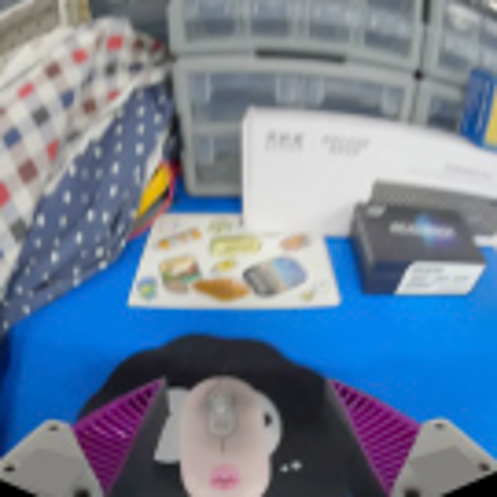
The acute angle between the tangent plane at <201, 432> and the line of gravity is 67 deg.
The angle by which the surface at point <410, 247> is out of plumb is 86 deg.
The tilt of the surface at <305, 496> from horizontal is 1 deg.
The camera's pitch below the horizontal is 42 deg.
